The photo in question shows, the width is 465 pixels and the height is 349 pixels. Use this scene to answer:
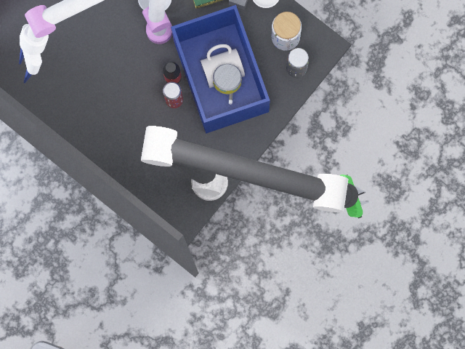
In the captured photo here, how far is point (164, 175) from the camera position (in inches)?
165.08

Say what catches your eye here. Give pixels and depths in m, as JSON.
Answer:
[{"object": "bottle", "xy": [172, 73], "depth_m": 4.124}, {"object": "jar", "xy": [286, 30], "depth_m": 4.110}]

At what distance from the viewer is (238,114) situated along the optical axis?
161.26 inches

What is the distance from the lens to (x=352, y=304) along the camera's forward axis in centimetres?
496.8

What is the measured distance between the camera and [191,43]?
425.1 cm

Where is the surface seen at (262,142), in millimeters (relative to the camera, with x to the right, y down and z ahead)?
(90, -97, 4205)

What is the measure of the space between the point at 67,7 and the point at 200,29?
0.594 meters

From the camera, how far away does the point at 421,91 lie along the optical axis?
508.3 centimetres

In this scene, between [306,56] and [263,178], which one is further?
[306,56]

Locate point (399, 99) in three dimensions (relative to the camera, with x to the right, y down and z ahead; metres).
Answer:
(0.604, -0.268, 5.079)

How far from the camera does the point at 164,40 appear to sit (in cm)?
422.4

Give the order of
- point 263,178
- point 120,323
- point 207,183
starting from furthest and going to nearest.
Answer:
1. point 120,323
2. point 207,183
3. point 263,178

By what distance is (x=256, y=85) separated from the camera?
13.875ft

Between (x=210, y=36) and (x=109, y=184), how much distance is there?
0.674 m

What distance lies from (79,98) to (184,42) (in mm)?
357

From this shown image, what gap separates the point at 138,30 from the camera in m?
4.263

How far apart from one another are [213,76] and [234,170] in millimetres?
492

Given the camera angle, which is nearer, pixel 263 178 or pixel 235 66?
pixel 263 178
